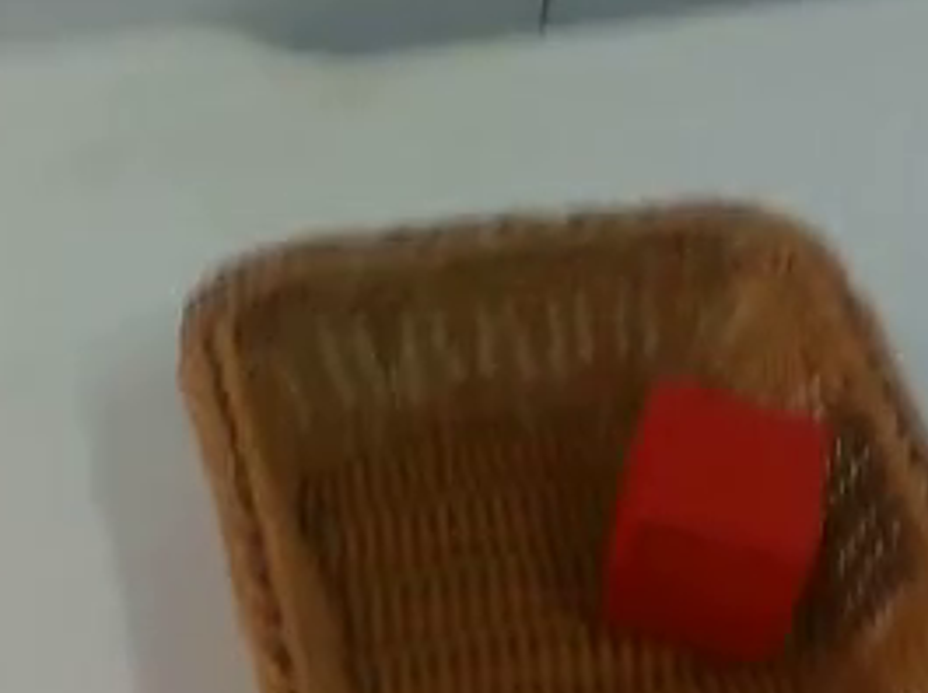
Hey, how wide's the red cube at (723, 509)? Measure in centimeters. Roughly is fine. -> 5 centimeters.
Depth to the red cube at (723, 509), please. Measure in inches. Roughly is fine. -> 21 inches.
